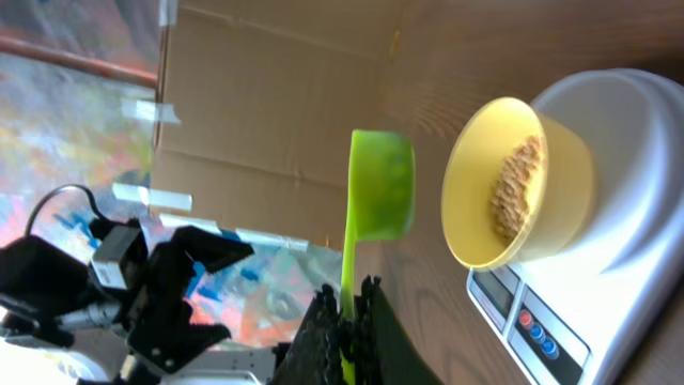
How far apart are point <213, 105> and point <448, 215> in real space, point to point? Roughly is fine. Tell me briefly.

The segment joining point <213, 105> and point <448, 215> has a length of 0.84 m.

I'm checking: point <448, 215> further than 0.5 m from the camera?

nope

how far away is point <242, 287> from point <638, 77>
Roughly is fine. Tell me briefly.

distance from point <638, 77> to point <242, 287> is roughly 1.13 m

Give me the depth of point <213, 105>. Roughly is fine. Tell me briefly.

In this image, the depth of point <213, 105> is roughly 0.96 m.

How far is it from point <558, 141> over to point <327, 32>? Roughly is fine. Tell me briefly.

The distance separating point <558, 141> and point <327, 32> is roughly 0.84 m.

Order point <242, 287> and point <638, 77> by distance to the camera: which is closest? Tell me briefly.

Of point <638, 77> and point <242, 287>, the one nearer the lens is point <638, 77>.

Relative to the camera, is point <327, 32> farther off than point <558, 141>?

yep

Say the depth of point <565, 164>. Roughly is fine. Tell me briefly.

From where the picture was taken, point <565, 164> is about 0.19 m away.

